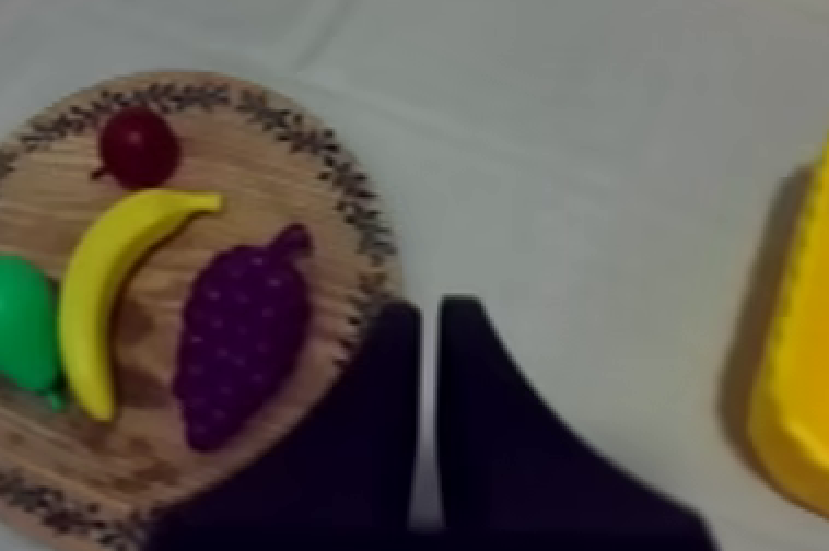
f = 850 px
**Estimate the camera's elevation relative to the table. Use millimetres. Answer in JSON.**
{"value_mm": 456}

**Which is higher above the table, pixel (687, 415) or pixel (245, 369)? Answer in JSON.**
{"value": "pixel (245, 369)"}

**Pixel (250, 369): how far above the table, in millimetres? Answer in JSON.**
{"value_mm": 43}

